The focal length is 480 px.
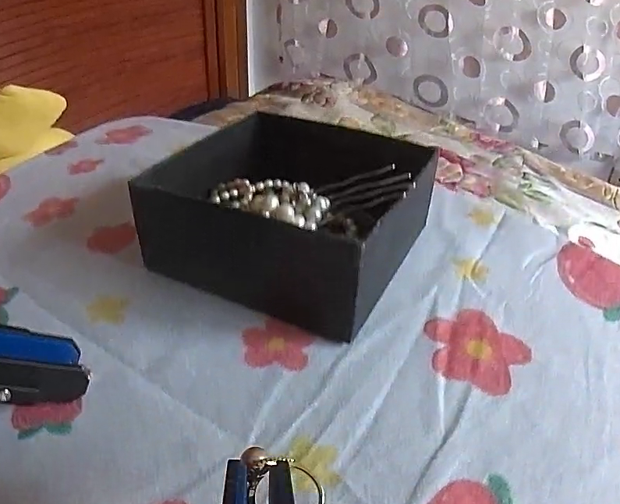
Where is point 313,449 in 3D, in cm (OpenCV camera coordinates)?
(0.2, 7.5, 17.3)

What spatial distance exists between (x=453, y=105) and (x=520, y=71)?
350mm

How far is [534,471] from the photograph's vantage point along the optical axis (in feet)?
0.548

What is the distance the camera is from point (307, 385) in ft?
0.657

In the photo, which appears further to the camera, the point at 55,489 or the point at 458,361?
the point at 458,361

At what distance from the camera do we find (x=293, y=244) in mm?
204

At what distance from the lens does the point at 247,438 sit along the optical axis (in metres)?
0.176

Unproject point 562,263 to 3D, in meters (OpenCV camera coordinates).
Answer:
(0.172, 0.000, 0.297)

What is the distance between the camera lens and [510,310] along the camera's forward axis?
0.826ft

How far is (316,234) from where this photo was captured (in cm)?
19.5

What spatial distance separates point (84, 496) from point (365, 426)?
4.52 inches

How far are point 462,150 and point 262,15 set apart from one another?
1449 millimetres

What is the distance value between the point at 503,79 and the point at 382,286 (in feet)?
6.285

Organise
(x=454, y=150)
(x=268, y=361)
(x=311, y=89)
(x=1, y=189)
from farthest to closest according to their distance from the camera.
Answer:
(x=311, y=89) > (x=454, y=150) > (x=1, y=189) > (x=268, y=361)

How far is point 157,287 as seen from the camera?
25.2 cm

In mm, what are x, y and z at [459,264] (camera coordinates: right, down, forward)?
(91, 5, 284)

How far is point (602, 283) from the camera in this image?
0.283m

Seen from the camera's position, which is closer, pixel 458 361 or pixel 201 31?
pixel 458 361

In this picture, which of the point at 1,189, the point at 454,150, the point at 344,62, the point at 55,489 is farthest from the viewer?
the point at 344,62

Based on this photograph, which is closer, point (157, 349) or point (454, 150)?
point (157, 349)

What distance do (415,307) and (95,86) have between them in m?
1.004

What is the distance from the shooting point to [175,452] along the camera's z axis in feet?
0.552

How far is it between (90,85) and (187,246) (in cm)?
93.5
